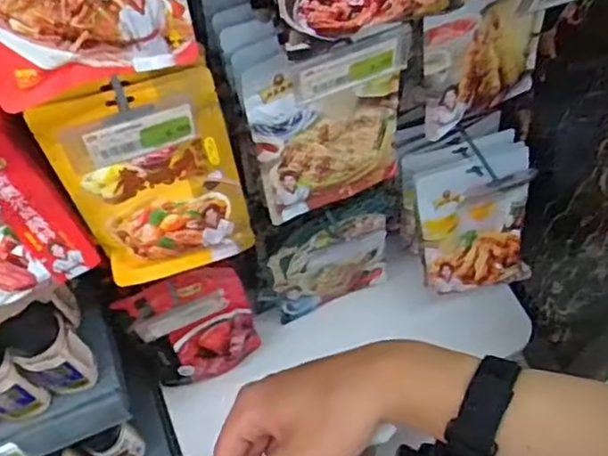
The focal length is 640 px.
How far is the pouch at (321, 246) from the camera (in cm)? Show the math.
Opposite edges: (266, 265), (390, 209)
Actual size: about 19.6 cm
Size in the image = sqrt((390 - 266)^2 + (265 - 209)^2) = 136 px
Distance from the camera = focal length * actual size / size in the image = 640 * 19.6 / 136 = 92.2 cm
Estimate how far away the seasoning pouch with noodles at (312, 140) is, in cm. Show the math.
Opposite edges: (280, 55), (280, 224)
Actual size: about 17.3 cm
Size in the image = 224 - 55 = 169 px
Distance from the camera = focal length * actual size / size in the image = 640 * 17.3 / 169 = 65.5 cm
